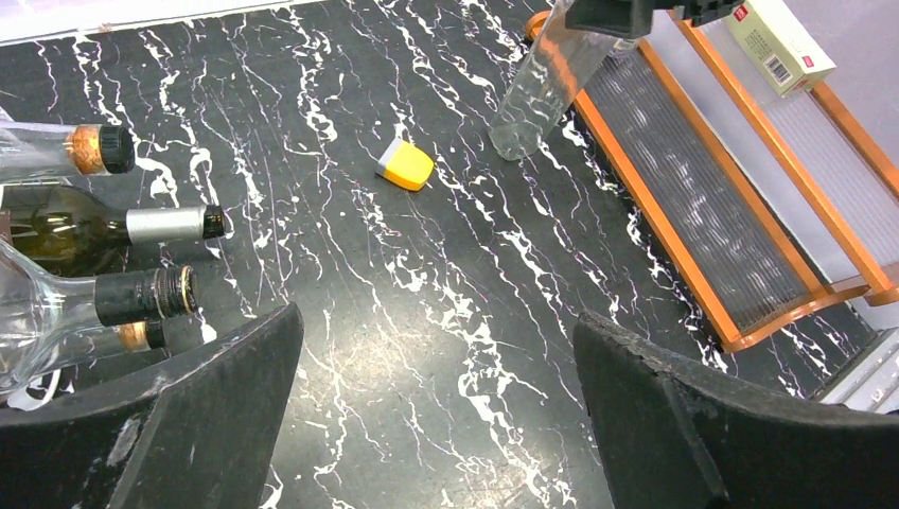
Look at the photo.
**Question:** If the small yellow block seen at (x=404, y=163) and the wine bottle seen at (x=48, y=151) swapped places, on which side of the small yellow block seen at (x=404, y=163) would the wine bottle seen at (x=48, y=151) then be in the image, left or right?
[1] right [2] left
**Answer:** [1] right

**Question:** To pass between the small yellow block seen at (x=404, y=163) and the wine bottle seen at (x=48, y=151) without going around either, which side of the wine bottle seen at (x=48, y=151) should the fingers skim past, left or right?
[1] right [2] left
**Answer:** [1] right

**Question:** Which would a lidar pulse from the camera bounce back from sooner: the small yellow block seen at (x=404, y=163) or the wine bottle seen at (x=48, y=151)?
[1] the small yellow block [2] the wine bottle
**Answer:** [2] the wine bottle

